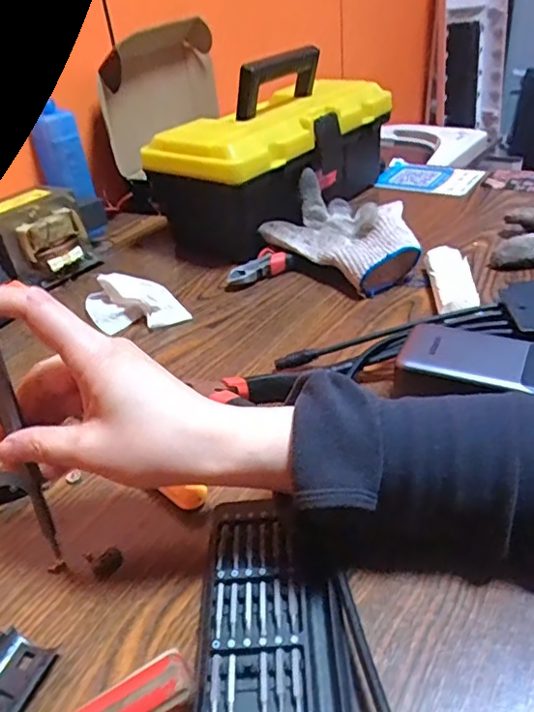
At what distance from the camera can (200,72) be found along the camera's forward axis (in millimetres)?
801

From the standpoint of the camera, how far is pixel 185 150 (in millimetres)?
551

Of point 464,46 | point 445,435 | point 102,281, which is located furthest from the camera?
point 464,46

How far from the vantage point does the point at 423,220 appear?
59.5cm

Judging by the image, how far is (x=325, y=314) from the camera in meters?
0.501

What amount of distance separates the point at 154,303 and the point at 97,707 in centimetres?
35.7

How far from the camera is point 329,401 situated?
26.4 centimetres

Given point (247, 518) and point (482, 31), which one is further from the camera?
point (482, 31)

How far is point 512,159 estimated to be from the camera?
121.6 centimetres

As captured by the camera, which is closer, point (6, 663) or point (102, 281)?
point (6, 663)

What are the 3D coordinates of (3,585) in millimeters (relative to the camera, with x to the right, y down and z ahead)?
(-141, 123, 305)

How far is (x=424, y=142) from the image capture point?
1081 mm

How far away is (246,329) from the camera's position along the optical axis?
49.3cm

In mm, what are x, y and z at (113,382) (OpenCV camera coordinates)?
(-69, 12, 258)

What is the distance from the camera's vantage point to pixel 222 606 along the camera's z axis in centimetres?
27.1

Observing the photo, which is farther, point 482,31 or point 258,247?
point 482,31

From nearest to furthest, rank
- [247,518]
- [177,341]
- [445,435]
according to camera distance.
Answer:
1. [445,435]
2. [247,518]
3. [177,341]

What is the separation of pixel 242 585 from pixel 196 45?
735 mm

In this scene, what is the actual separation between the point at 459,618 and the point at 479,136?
3.227 ft

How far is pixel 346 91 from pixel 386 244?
0.731 feet

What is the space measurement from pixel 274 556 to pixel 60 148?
0.534 meters

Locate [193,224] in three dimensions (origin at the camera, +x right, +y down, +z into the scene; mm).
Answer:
(-77, -139, 603)

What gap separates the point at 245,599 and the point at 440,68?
1.910 meters
